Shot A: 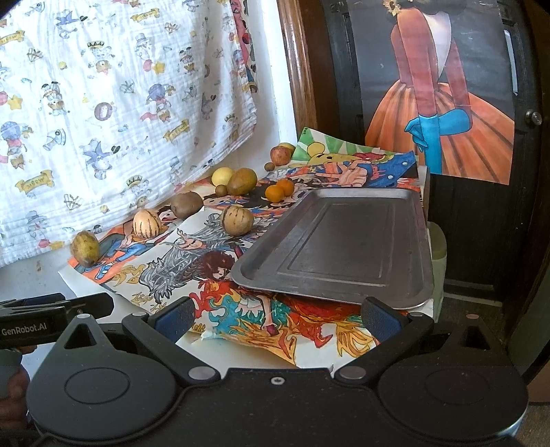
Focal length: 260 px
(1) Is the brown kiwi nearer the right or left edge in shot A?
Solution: left
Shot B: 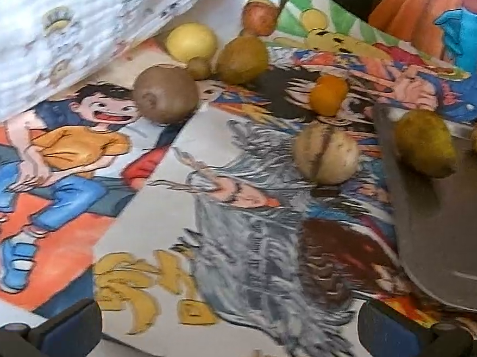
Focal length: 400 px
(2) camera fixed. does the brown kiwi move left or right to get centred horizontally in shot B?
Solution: right
